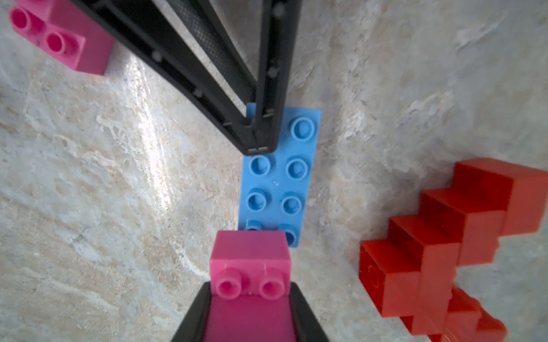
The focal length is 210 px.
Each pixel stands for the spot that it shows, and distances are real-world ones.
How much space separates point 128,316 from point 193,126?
16.2 cm

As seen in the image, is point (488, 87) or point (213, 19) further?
point (488, 87)

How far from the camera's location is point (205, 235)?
145 millimetres

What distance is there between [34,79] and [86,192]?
2.68 inches

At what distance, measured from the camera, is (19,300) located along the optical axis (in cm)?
14.9

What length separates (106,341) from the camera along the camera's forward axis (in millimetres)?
167

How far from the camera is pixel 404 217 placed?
5.90 inches

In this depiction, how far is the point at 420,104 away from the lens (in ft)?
0.432

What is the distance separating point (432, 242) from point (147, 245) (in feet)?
0.600

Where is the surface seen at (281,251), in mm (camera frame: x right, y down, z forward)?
(2, 30, 84)

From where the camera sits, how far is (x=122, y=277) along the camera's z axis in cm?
15.0

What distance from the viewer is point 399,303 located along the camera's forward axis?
133 mm

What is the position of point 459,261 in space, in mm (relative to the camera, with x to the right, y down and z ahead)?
(103, 48, 126)

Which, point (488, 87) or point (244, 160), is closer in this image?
point (244, 160)

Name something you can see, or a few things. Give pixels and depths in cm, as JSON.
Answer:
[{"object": "held pink brick", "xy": [249, 256], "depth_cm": 8.0}]

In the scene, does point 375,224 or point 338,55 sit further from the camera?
point 375,224

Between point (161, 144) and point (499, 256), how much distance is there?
0.251 metres

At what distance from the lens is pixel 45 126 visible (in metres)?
0.116
